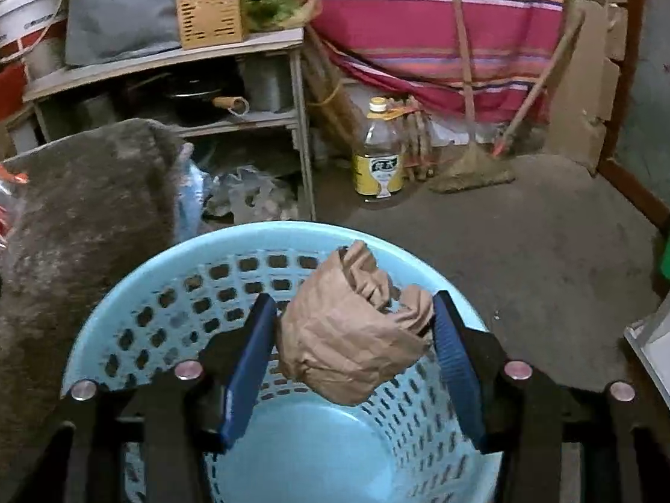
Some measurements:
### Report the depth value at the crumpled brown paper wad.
10.8 cm.

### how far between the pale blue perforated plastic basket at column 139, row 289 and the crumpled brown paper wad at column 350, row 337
~18.8 cm

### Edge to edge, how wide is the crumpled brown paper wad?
That'd be about 4.5 cm.

